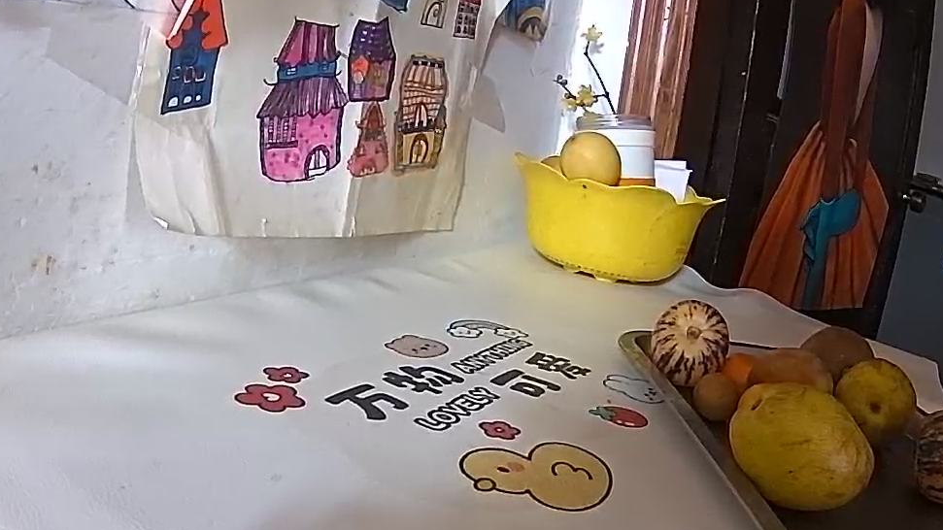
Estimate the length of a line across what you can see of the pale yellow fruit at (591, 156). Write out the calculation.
True size: about 5.5 cm
Opposite edges: (561, 151), (621, 162)
Size in the image = sqrt((621 - 561)^2 + (162 - 151)^2) = 61 px
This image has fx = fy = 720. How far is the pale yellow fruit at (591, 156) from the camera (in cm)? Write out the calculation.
Depth = focal length * true size / size in the image = 720 * 5.5 / 61 = 64.9 cm
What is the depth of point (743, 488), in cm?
27.3
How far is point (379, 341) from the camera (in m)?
0.420
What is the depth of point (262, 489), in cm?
24.6
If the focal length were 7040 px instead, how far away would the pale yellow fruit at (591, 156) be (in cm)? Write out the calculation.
Depth = focal length * true size / size in the image = 7040 * 5.5 / 61 = 634.8 cm
